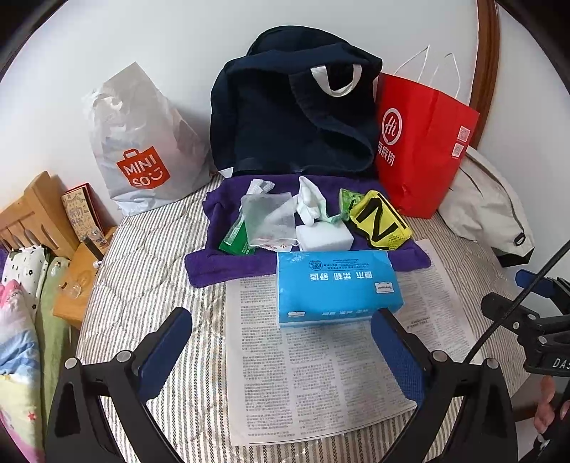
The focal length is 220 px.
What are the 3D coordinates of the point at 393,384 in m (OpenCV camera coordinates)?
(0.143, 0.175, 0.212)

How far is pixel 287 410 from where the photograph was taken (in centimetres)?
20.0

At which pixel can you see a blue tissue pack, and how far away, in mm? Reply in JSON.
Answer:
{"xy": [335, 285], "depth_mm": 247}

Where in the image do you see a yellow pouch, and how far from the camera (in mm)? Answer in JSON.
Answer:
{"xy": [379, 221], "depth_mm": 341}

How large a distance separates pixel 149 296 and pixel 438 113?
0.56 metres

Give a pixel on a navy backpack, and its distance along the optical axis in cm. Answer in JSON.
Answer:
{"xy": [292, 118], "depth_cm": 42.2}

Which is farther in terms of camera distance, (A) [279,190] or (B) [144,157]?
(A) [279,190]

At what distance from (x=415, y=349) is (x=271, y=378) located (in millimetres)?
209

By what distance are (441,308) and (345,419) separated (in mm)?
231

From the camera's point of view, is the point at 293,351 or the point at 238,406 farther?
the point at 293,351

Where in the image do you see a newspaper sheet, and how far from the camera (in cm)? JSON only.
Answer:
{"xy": [314, 378], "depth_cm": 22.8}

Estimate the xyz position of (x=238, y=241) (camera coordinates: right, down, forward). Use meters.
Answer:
(-0.068, -0.009, 0.339)

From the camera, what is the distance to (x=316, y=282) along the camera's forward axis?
249 millimetres

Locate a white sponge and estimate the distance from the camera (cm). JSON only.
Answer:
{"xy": [322, 237], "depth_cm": 33.1}

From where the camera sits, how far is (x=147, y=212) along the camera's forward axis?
423 millimetres

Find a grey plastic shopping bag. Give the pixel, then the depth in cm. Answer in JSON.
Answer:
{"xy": [143, 142], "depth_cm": 28.5}

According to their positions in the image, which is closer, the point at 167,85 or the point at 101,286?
the point at 101,286

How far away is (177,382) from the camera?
21.6 centimetres

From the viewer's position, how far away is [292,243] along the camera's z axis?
35.2 cm

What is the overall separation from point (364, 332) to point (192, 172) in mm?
442

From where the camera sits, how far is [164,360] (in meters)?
0.07

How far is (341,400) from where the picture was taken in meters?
0.21

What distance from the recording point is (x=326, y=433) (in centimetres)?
17.9
